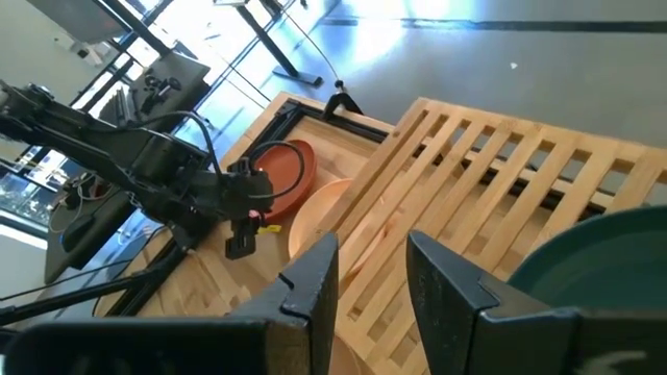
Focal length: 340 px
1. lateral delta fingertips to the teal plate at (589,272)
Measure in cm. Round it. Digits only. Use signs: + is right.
+13
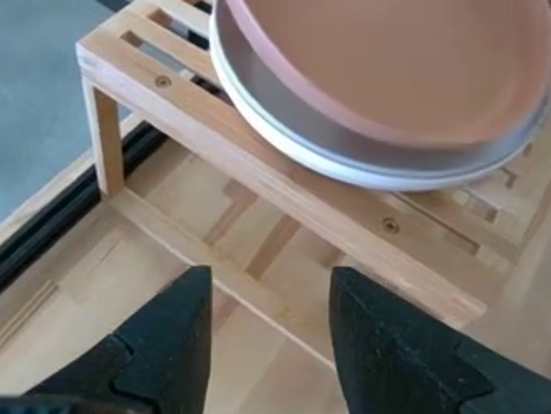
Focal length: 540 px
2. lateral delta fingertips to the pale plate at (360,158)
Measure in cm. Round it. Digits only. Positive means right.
+5
